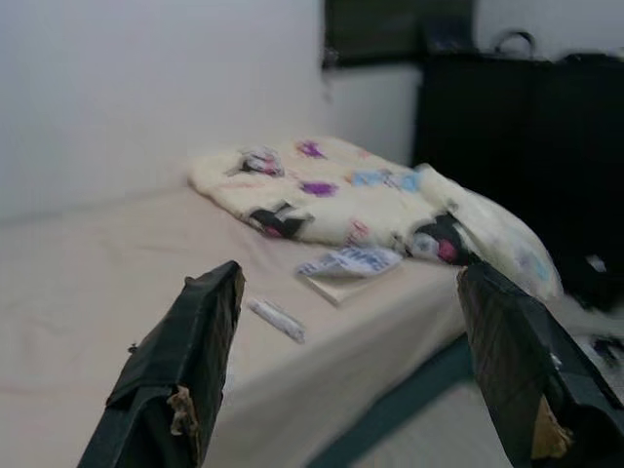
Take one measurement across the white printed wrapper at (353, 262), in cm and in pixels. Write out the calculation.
True size: about 20.0 cm
Edge pixels: (310, 262), (399, 262)
Apparent size = 399 - 310 = 89 px
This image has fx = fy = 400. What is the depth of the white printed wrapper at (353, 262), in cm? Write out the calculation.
Distance = focal length * true size / apparent size = 400 * 20.0 / 89 = 89.9 cm
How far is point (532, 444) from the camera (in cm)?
7.1
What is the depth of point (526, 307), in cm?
7.9
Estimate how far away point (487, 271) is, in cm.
9.9
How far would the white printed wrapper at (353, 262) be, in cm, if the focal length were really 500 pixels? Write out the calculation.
Distance = focal length * true size / apparent size = 500 * 20.0 / 89 = 112.4 cm
